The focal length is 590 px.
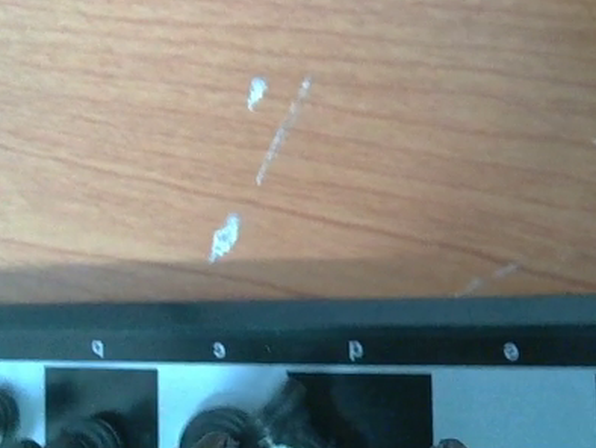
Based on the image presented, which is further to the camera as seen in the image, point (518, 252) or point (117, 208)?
point (117, 208)

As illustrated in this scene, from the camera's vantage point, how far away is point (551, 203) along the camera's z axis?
0.132 m

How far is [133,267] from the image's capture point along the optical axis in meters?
0.162

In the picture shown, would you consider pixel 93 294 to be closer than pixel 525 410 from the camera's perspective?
No

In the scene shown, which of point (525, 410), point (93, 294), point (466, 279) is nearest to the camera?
point (525, 410)

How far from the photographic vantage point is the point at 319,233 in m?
0.147

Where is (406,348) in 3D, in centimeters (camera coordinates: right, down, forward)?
(2.3, 2.6, 12.2)

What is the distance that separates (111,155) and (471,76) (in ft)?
0.321

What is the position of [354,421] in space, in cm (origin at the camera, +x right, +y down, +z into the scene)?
(1.2, 4.2, 12.3)

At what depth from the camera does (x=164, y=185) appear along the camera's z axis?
16.2cm

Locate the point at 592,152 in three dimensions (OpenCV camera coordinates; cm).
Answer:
(6.6, -1.6, 13.1)

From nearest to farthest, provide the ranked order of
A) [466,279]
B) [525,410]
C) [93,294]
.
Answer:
1. [525,410]
2. [466,279]
3. [93,294]

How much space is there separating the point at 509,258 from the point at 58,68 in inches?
5.33

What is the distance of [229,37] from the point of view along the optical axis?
0.161m

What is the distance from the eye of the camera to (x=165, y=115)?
164 millimetres

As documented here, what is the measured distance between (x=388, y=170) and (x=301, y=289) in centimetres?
3.6

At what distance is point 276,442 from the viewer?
126mm

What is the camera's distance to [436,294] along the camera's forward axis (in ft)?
0.450

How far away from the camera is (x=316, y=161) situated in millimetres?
150

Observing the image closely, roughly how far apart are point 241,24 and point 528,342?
108 millimetres

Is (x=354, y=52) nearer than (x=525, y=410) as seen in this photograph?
No

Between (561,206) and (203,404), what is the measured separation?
0.093m

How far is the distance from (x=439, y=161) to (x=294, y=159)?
36 mm
